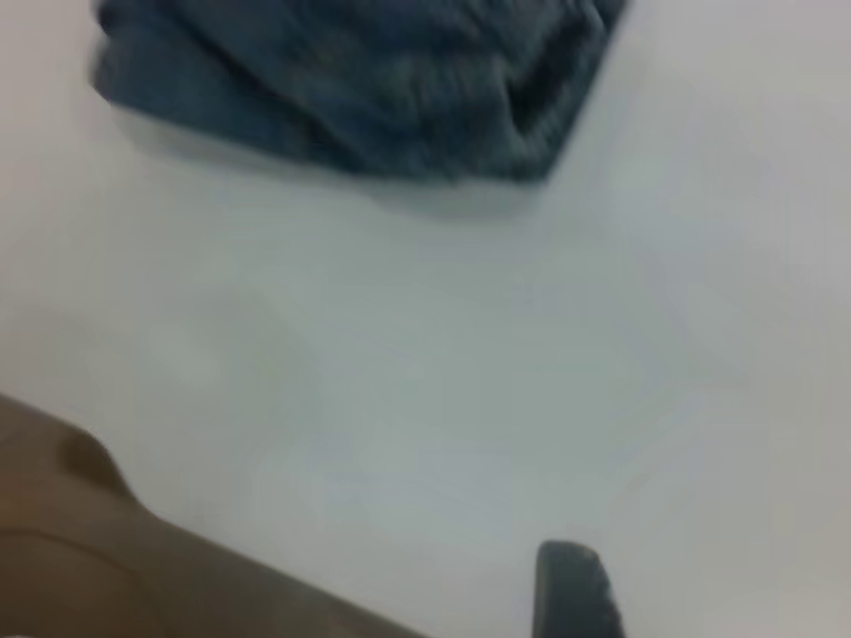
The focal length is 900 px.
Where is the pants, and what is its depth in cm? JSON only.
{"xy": [361, 76], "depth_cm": 42.3}
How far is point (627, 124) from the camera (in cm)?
47.5
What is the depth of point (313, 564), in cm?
41.8
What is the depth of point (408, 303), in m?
0.453
